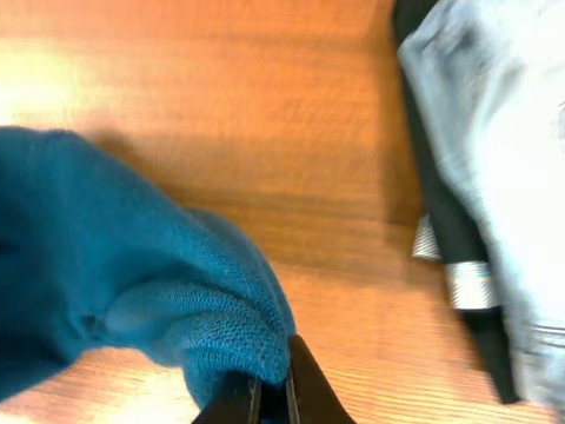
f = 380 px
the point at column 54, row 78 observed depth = 0.324 m
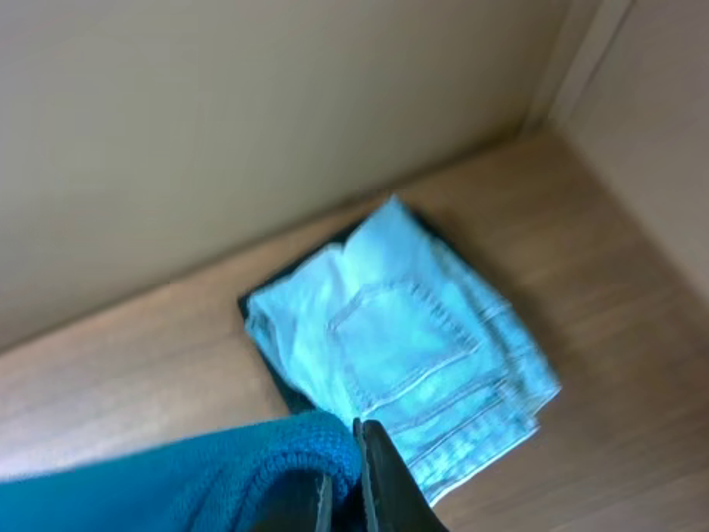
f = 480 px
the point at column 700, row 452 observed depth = 0.465 m
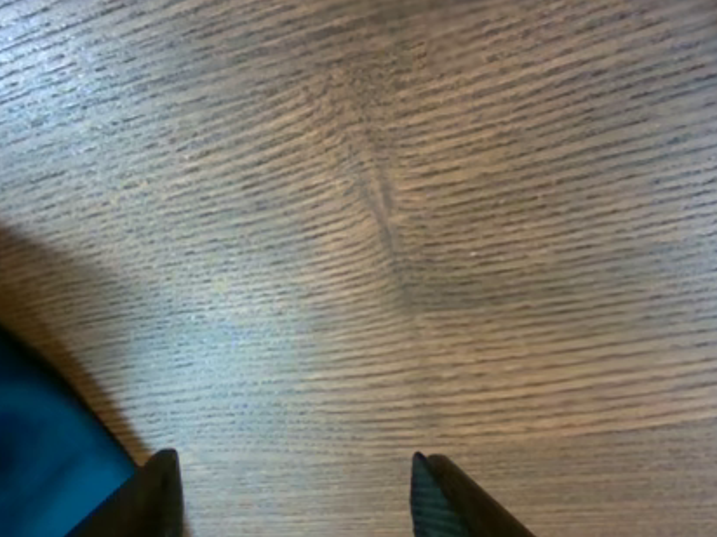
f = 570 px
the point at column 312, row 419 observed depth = 0.150 m
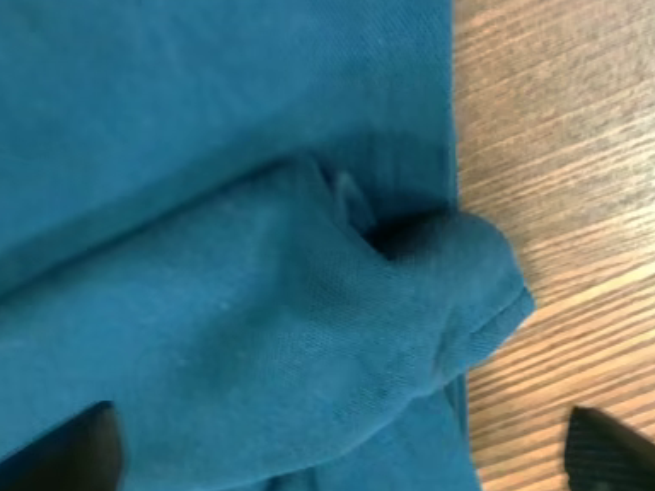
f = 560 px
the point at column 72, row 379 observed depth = 0.163 m
